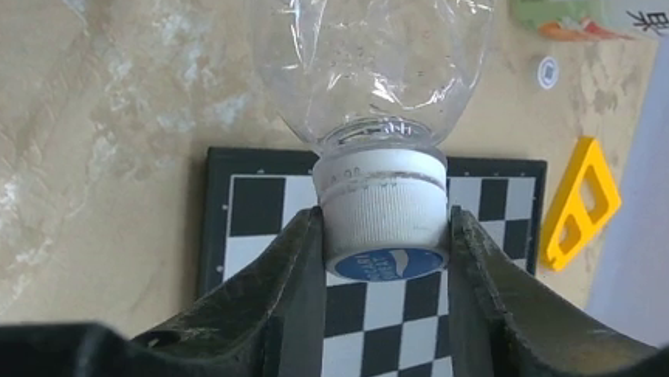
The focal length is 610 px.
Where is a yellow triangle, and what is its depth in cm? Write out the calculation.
Location: (573, 219)
Opposite edges: (558, 270), (605, 158)
Size in pixels = sqrt((605 - 558)**2 + (270 - 158)**2) = 121 px
Real size ~ 12.4 cm
Distance = focal length * real size / size in pixels = 610 * 12.4 / 121 = 62.5 cm
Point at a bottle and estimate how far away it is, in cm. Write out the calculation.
Location: (370, 2)
Opposite edges: (250, 24), (490, 24)
Size in pixels = 490 - 250 = 240 px
Real size ~ 6.2 cm
Distance = focal length * real size / size in pixels = 610 * 6.2 / 240 = 15.8 cm
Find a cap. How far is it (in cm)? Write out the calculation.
Location: (380, 196)
Opposite edges: (380, 149), (380, 280)
Size in pixels = 280 - 149 = 131 px
Real size ~ 3.1 cm
Distance = focal length * real size / size in pixels = 610 * 3.1 / 131 = 14.4 cm
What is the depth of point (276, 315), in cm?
8.5
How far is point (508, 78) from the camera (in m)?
0.527
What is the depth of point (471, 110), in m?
0.500
